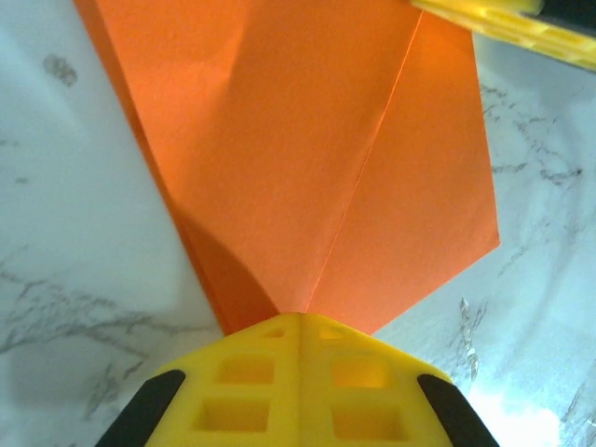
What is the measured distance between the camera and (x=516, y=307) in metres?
0.141

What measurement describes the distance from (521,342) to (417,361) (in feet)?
0.353

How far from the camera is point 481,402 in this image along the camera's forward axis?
0.141 m

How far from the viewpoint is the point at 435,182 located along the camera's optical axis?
11.0 cm

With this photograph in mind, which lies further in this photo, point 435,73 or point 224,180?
point 435,73

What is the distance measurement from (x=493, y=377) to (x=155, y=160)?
14.5 centimetres

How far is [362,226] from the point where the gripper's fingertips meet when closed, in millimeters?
33

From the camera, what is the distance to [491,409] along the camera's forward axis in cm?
14.5

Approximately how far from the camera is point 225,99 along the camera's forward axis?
77 millimetres

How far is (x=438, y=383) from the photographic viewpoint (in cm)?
6.0

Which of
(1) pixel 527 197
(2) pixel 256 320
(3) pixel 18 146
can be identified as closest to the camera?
(3) pixel 18 146

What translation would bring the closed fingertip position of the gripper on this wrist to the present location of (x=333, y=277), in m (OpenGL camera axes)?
(0.009, 0.015, -0.002)

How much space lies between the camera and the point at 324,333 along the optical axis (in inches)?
3.11

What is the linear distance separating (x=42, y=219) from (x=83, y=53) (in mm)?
30

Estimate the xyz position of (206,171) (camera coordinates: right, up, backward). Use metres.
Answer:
(-0.019, 0.011, -0.077)

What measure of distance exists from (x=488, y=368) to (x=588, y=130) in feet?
0.335

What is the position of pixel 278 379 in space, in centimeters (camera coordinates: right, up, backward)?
(-0.3, -2.7, -6.1)

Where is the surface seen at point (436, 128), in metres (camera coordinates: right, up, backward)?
(0.041, 0.027, -0.106)

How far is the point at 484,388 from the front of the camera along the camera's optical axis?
140 millimetres

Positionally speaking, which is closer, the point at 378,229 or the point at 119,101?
the point at 119,101

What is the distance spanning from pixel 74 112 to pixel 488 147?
0.115 m

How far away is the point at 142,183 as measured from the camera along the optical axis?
7.1cm

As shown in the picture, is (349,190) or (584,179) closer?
(349,190)

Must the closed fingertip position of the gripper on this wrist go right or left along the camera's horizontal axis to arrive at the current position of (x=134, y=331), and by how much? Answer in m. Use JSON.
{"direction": "left", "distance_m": 0.035}

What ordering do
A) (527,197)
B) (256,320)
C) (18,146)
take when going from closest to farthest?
(18,146) < (256,320) < (527,197)

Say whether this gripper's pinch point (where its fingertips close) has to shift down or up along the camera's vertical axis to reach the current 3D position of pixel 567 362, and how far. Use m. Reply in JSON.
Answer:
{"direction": "down", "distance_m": 0.036}
